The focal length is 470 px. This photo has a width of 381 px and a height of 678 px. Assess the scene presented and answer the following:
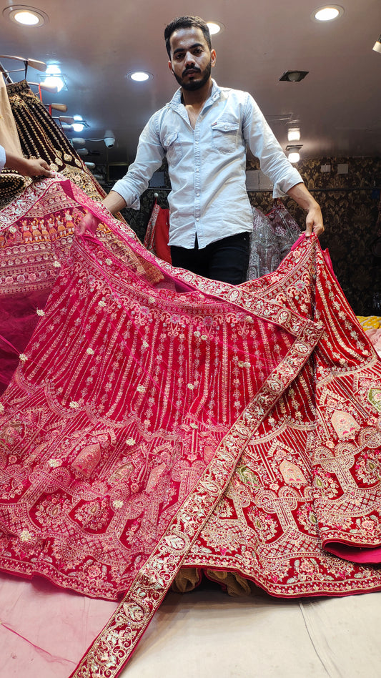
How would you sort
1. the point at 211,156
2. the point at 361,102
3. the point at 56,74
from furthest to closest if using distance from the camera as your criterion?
the point at 361,102
the point at 56,74
the point at 211,156

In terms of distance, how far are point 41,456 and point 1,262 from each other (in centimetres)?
60

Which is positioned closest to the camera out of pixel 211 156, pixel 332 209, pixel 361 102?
pixel 211 156

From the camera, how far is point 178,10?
2.70 meters

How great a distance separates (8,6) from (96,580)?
297 centimetres

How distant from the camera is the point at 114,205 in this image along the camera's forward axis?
73.2 inches

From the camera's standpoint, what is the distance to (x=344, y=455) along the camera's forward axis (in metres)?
1.21

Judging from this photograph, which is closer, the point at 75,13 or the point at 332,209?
the point at 75,13

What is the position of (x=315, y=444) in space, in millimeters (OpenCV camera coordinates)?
(336, 283, 1261)

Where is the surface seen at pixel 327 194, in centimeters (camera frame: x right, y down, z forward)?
(168, -178, 577)

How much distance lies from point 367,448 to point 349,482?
0.11m

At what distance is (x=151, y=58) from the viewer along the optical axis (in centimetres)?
320

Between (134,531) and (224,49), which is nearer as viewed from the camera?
(134,531)

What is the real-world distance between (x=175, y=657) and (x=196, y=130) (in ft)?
5.71

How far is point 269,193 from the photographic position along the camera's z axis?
18.2 ft

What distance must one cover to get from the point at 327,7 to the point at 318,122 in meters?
1.81

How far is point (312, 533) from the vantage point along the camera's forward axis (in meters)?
1.06

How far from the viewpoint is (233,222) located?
5.90 feet

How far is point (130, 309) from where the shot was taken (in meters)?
1.47

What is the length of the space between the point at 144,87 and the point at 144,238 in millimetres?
1621

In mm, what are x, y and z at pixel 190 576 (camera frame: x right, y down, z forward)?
(0, 482, 955)

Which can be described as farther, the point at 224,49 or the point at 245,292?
the point at 224,49

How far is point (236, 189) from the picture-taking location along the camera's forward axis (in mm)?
1848
